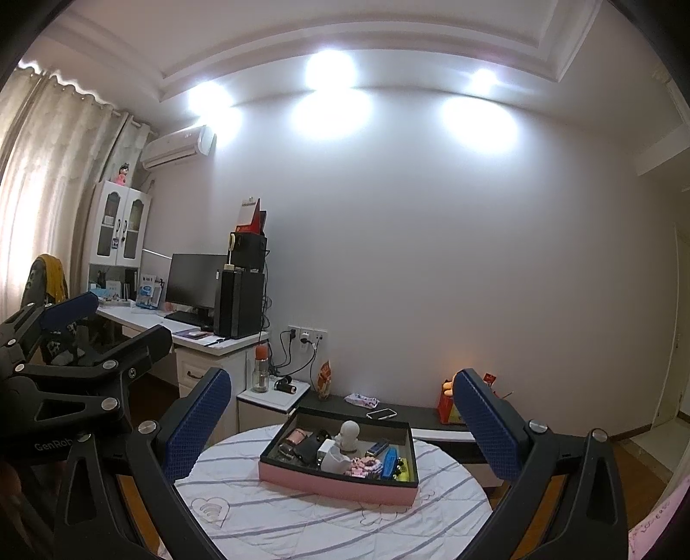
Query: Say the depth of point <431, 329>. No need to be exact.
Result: 146 cm
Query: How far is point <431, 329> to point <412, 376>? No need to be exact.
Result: 30 cm
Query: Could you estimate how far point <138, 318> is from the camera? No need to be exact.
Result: 139 cm
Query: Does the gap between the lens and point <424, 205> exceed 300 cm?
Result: no
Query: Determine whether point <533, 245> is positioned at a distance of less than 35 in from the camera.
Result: no
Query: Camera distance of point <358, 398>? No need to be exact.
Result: 149 cm
